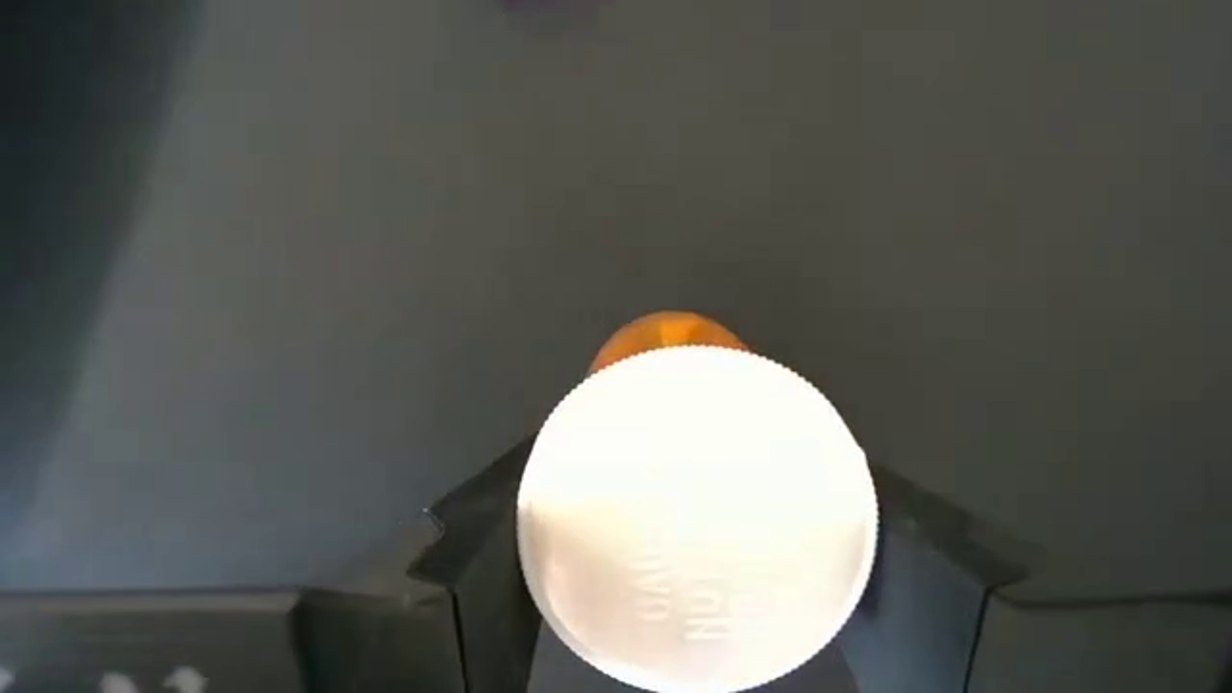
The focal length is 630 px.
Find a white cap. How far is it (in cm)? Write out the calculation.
Location: (699, 497)
Opposite edges: (518, 519), (876, 519)
Apparent span = 876 − 518 = 358 px
Real span ≈ 4.3 cm
Depth = focal length × real span ÷ apparent span = 630 × 4.3 ÷ 358 = 7.6 cm
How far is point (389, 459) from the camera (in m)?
0.188
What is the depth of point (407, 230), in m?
0.180
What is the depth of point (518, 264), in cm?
18.0
